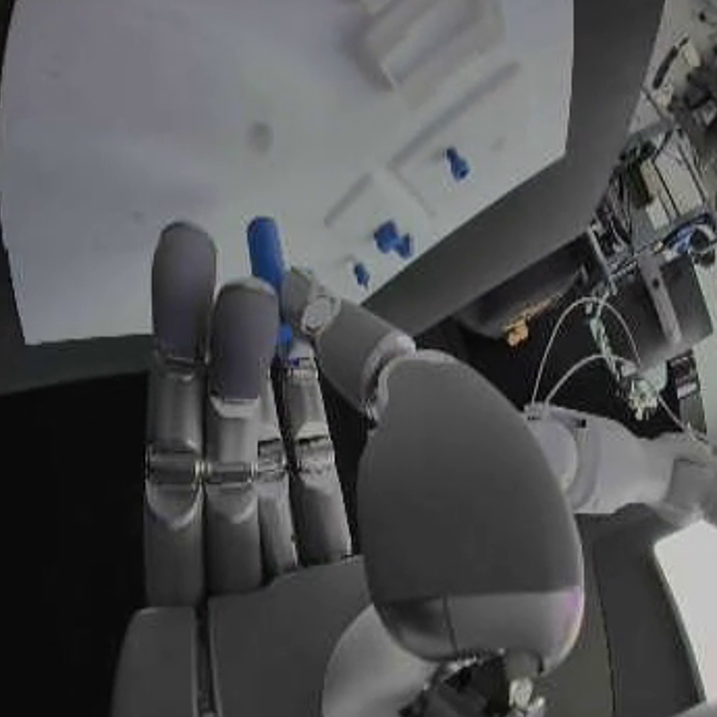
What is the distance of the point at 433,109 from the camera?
159 millimetres

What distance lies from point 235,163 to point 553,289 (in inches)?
60.69

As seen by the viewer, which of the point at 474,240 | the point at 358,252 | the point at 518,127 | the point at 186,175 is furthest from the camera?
the point at 474,240

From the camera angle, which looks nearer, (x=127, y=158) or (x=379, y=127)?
(x=127, y=158)

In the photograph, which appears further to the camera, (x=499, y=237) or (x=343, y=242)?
(x=499, y=237)

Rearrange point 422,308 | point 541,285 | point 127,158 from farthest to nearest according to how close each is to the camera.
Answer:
point 541,285, point 422,308, point 127,158

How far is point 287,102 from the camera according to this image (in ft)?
0.402

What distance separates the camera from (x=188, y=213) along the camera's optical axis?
0.146 metres

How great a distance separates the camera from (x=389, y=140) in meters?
0.173

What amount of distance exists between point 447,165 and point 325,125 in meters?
0.114

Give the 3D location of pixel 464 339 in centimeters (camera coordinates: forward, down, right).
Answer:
(304.9, -18.5, 119.5)

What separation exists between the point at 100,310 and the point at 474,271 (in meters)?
0.551

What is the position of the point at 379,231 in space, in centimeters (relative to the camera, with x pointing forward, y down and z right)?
(25.1, -9.4, 1.9)

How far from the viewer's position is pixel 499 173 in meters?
0.244

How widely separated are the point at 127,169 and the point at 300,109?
0.092 meters

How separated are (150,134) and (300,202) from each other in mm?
110

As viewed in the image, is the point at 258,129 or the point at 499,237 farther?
the point at 499,237

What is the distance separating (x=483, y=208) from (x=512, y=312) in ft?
3.992

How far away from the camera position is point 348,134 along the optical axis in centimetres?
15.6

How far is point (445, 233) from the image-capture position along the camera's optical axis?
1.070 ft

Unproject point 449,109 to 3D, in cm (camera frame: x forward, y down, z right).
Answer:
(16.1, -13.8, 6.2)

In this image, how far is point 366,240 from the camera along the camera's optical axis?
0.267m

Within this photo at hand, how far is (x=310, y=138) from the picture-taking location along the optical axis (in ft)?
0.486
